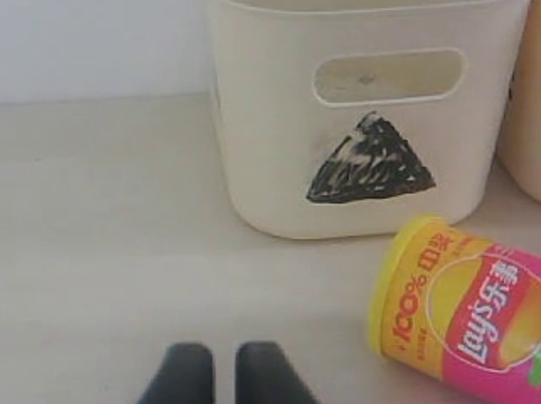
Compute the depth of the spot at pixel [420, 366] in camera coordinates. approx. 37.5 centimetres
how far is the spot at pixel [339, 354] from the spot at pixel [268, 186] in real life approx. 11.2 centimetres
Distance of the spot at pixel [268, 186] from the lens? approx. 47.4 centimetres
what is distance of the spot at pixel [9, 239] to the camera approx. 49.7 centimetres
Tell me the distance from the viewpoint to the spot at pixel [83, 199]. approx. 54.0 centimetres
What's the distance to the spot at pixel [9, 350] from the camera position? approx. 40.9 centimetres
